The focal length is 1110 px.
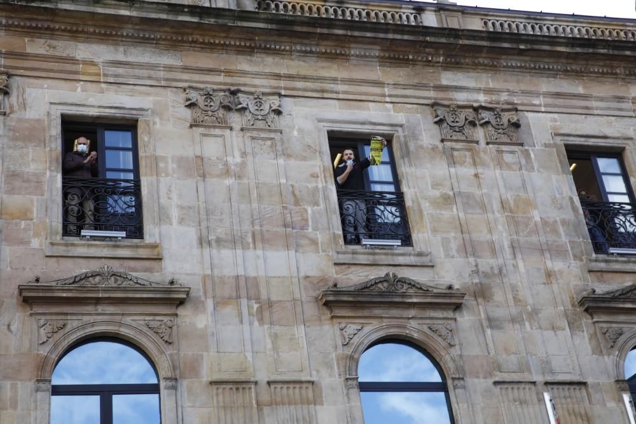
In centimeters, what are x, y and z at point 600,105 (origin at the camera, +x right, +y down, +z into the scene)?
(483, -183, 1898)

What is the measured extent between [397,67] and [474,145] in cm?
189

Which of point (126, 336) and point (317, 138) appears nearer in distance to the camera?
point (126, 336)

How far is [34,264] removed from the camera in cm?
1482

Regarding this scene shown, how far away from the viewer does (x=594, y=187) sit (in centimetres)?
1856

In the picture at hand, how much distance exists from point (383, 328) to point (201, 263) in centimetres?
270

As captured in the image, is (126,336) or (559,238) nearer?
(126,336)

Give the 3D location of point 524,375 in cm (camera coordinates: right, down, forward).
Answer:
(289, 229, 1552)

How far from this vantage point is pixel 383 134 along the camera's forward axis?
17.7 m

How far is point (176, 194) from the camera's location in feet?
52.6

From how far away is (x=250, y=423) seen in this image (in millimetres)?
14172

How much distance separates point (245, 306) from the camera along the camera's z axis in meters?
15.2

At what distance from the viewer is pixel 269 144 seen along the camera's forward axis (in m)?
16.9

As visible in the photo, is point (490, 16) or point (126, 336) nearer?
point (126, 336)

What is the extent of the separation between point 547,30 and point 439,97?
109 inches

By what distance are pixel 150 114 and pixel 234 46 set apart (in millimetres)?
1937

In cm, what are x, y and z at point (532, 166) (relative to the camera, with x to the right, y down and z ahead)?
(345, -73, 1789)

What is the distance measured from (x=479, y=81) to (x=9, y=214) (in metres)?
8.09

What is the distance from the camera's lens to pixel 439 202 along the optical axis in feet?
55.9

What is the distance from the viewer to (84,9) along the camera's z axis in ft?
55.9

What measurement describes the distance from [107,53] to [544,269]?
748 cm
